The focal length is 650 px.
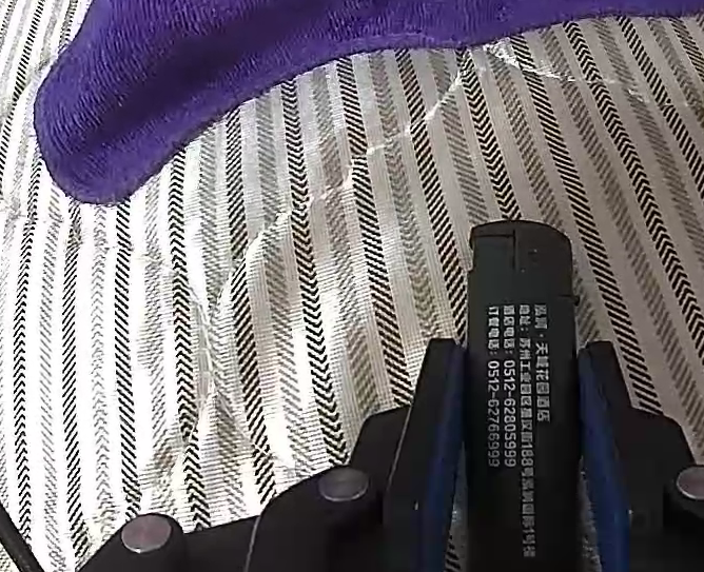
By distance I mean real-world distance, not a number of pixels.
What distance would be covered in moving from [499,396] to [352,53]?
0.10 metres

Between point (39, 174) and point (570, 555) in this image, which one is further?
point (39, 174)

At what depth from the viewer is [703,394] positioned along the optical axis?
4.62 inches

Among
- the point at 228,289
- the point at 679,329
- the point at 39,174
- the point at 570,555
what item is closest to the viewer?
the point at 570,555

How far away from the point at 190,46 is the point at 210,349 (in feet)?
0.23

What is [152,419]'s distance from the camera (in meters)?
0.14

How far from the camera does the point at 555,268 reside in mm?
121

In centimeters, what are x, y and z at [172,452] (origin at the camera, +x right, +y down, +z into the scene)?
(-4.0, 3.6, 13.4)

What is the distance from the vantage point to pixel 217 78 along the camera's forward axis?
0.527 ft

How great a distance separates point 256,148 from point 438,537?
10.9cm

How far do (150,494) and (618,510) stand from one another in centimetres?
9.7

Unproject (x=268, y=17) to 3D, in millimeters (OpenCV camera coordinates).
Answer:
(-23, -64, 149)

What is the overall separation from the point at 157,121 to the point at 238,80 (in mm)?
24

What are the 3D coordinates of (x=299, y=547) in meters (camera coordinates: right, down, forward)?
(-0.007, 0.031, 0.073)

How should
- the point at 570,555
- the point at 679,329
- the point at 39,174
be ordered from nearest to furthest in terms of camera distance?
1. the point at 570,555
2. the point at 679,329
3. the point at 39,174

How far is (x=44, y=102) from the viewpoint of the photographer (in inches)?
6.01

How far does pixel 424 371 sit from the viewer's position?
0.11 metres

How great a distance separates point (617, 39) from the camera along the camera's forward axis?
15.5 centimetres

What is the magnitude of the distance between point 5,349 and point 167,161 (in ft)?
0.22

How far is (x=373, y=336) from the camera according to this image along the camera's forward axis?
13.6 cm

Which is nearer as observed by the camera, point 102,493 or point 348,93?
point 102,493

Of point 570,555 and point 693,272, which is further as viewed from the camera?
point 693,272

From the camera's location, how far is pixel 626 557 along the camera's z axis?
0.07m
